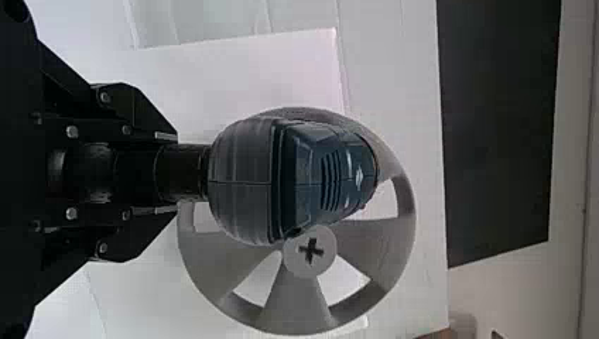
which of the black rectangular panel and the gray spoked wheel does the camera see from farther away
the black rectangular panel

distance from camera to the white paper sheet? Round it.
roughly 41cm

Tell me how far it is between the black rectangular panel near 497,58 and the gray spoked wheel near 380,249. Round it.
roughly 119cm

